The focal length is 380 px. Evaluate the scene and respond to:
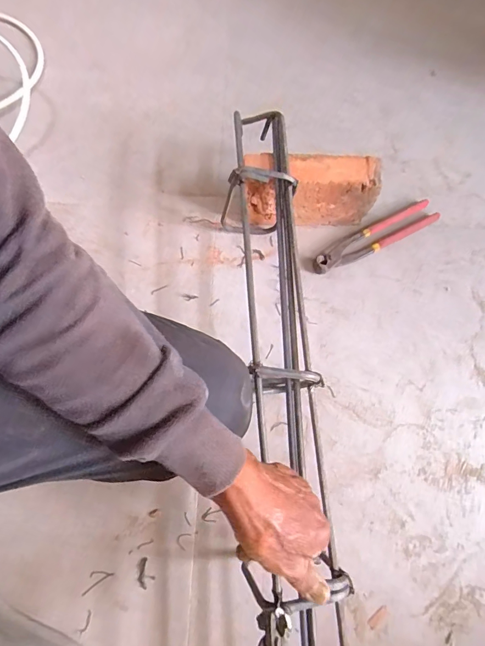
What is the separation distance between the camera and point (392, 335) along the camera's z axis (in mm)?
555

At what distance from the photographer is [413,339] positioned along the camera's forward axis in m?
0.555

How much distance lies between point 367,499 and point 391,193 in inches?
18.38

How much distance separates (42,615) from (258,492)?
0.345 meters

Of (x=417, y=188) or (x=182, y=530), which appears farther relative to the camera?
(x=417, y=188)

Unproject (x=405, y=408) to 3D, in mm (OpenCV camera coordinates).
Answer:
(222, 117, 520)

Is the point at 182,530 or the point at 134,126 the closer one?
the point at 182,530

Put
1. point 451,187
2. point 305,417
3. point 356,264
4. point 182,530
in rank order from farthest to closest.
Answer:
point 451,187, point 356,264, point 182,530, point 305,417

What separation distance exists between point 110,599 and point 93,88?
0.778 metres

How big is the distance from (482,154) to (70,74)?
0.736 m

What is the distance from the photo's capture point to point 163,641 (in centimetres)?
41.9

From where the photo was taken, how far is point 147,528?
45.6 cm

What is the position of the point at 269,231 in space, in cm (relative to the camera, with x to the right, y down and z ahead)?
(4.2, -14.1, 59.9)

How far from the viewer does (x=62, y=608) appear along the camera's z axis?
1.386 ft

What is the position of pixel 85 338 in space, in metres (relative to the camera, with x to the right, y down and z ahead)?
(-0.095, 0.010, 0.234)

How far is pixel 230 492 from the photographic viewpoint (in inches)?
10.25

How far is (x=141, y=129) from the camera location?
0.687m

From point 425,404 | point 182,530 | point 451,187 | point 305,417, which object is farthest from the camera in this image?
point 451,187

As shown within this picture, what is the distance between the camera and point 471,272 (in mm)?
592

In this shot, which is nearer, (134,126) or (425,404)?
(425,404)

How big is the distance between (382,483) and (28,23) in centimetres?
96.3

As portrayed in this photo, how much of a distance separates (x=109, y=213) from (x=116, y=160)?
11.0cm

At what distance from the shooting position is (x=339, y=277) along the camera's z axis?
22.83 inches
